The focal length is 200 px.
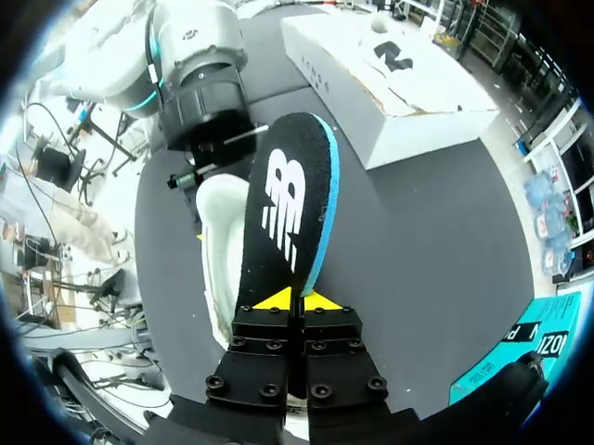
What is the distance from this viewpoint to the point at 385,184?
0.241 metres

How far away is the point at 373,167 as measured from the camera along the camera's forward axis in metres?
0.247

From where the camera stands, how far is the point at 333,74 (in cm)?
21.0

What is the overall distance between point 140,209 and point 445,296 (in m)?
0.503

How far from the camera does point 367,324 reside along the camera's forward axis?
19.4 centimetres

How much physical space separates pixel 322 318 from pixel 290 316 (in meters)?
0.015

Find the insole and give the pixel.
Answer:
(289,205)

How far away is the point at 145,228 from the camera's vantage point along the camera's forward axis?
0.854 ft

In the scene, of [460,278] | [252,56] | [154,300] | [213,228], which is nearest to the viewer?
[213,228]

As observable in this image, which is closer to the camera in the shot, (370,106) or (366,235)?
(370,106)

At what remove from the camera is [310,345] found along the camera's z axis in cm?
6.8

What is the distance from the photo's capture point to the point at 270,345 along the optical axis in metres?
0.068

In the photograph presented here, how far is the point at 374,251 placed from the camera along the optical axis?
0.219 meters

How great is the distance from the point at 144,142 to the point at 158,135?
152.8 cm

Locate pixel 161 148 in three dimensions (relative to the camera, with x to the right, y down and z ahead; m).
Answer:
(-0.277, -0.141, 0.308)

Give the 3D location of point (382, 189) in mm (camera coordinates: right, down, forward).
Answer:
(109, -38, 239)

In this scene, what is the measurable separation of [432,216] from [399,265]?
0.281ft

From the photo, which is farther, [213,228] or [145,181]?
[145,181]
